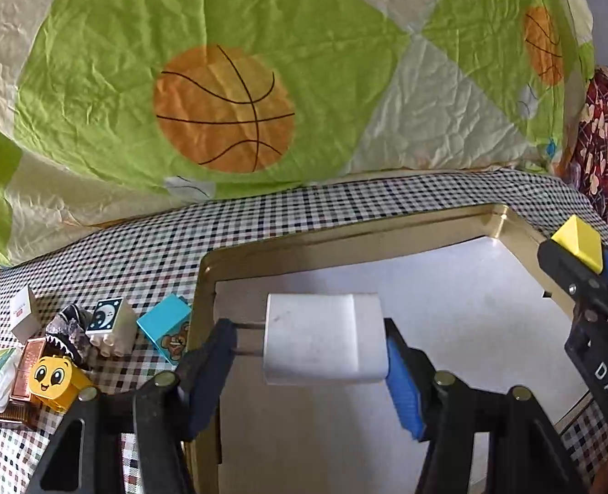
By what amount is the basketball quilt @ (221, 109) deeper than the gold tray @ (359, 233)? The basketball quilt @ (221, 109) sits 48 millimeters further back.
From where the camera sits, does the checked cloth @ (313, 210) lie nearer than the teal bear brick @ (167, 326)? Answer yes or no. no
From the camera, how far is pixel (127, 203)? It's 337 millimeters away.
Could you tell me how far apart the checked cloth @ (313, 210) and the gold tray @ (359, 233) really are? Roughly 120 millimeters.
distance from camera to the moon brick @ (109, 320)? Somewhere near 179 millimeters.
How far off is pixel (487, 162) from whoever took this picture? It's about 380 millimeters away.
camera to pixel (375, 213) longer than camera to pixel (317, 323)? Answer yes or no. yes
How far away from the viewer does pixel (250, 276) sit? Approximately 226 millimeters.
